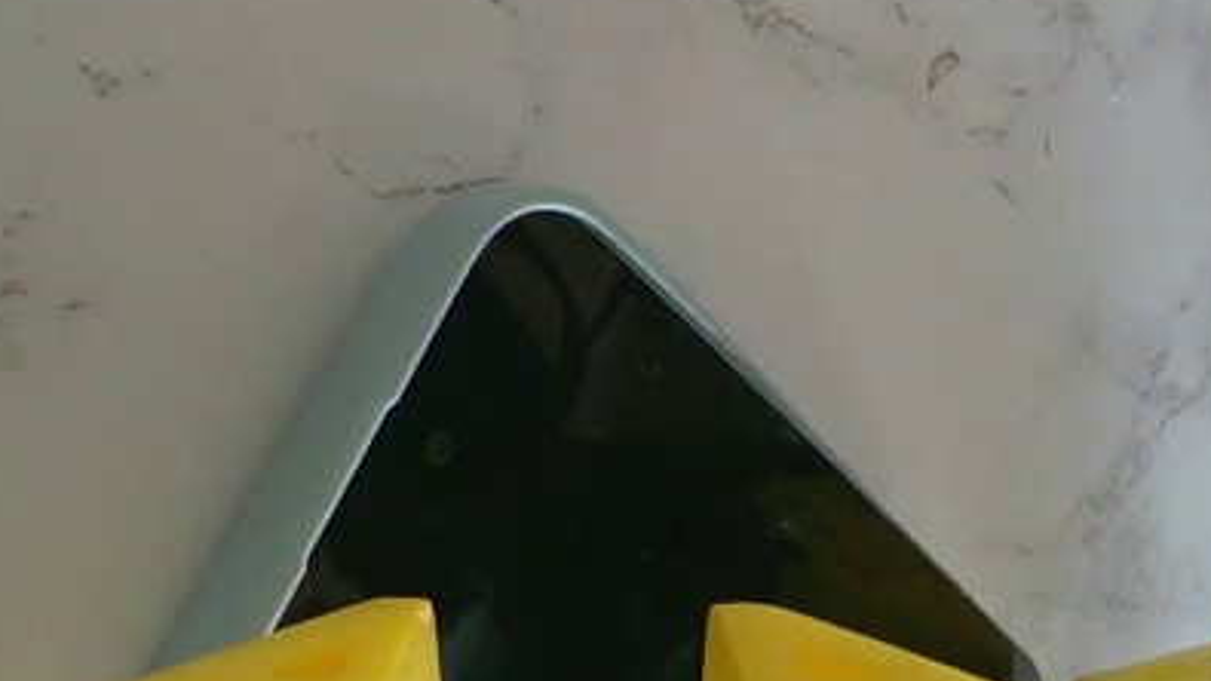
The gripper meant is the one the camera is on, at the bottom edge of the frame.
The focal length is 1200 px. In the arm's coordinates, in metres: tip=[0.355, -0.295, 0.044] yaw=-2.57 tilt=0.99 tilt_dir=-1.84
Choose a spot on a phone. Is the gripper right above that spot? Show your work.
Phone: at (577, 473)
Going straight down, the gripper lands at: (328, 610)
Offset right in the picture: about 0.020 m
Offset up in the picture: about 0.013 m
Picture right, in the arm's axes = (cos(yaw), sin(yaw)) = (cos(-2.57), sin(-2.57)) = (-0.841, -0.541)
Picture up, in the arm's axes = (-sin(yaw), cos(yaw)) = (0.541, -0.841)
Move = offset right * picture right + offset up * picture up = 0.020 * (-0.841, -0.541) + 0.013 * (0.541, -0.841) = (-0.010, -0.022) m
Target = tip + move = (0.355, -0.295) + (-0.010, -0.022) = (0.345, -0.317) m
Distance to move = sqrt((-0.010)^2 + (-0.022)^2) = 0.024 m
Lined up (within 0.02 m)? 0.024 >= 0.02, so no
